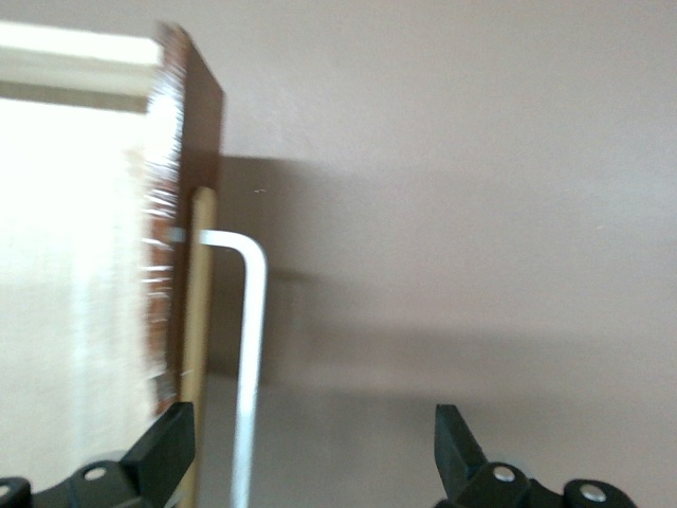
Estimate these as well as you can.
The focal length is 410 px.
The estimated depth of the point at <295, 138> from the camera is 33.2cm.
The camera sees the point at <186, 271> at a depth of 19.5cm.
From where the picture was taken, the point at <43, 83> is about 21.1cm away.
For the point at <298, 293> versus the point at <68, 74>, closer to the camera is the point at <68, 74>.
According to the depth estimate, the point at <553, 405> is 33.7cm from the camera.
